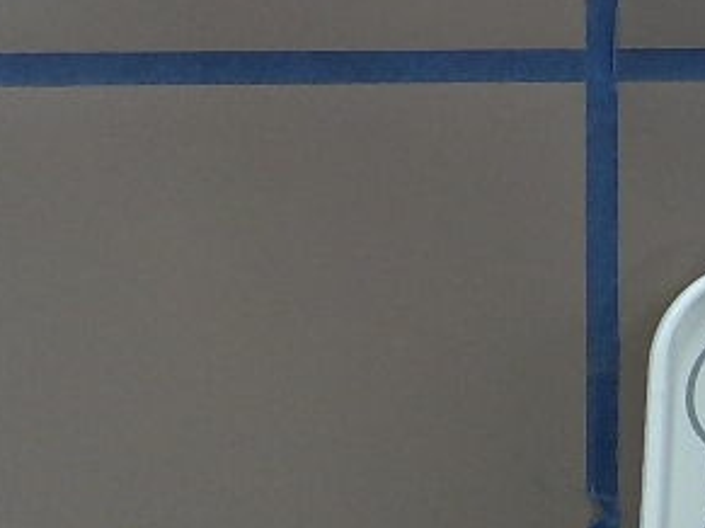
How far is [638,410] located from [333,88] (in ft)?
0.445

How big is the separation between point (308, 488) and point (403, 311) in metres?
0.061

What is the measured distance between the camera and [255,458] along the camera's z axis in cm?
34.5

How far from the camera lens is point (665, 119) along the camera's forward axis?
345mm

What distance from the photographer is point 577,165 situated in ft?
1.130

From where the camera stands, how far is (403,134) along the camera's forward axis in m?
0.342

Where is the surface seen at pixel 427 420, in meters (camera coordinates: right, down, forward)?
(0.023, 0.048, 0.346)

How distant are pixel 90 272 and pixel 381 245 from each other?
8.8 centimetres

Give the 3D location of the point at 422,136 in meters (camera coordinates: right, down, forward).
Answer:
(0.021, -0.039, 0.342)

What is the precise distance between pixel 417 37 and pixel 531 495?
144mm

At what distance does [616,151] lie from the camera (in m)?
0.345

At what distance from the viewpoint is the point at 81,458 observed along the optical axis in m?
0.342

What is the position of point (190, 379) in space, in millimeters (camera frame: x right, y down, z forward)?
(-49, 35, 343)

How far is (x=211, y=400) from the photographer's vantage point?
0.343 metres

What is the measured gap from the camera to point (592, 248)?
1.135 ft

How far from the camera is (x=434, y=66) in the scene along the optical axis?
13.42 inches

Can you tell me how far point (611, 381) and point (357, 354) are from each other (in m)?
0.078

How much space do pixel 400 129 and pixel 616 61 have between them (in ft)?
0.226
